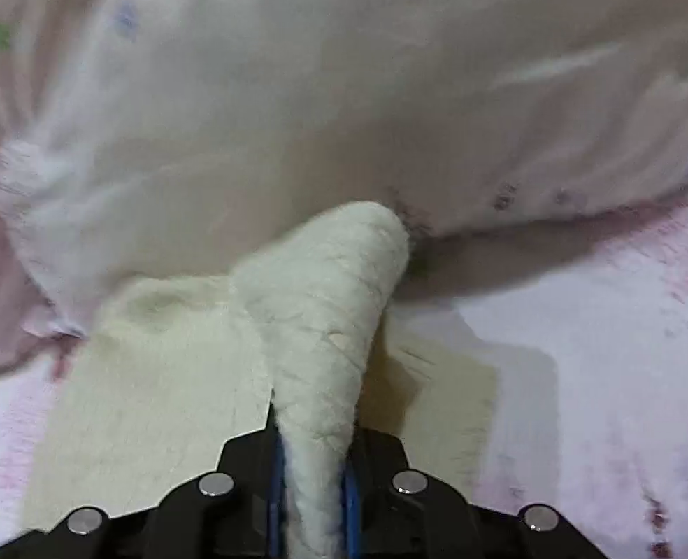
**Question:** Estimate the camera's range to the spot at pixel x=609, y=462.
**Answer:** 150 millimetres from the camera.

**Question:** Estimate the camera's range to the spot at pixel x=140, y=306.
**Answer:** 235 millimetres from the camera.

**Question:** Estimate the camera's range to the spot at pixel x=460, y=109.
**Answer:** 161 millimetres from the camera.

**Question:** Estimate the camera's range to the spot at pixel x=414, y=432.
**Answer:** 185 millimetres from the camera.

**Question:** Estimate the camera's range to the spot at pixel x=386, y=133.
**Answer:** 170 millimetres from the camera.

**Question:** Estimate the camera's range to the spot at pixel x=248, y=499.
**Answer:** 73 millimetres from the camera.

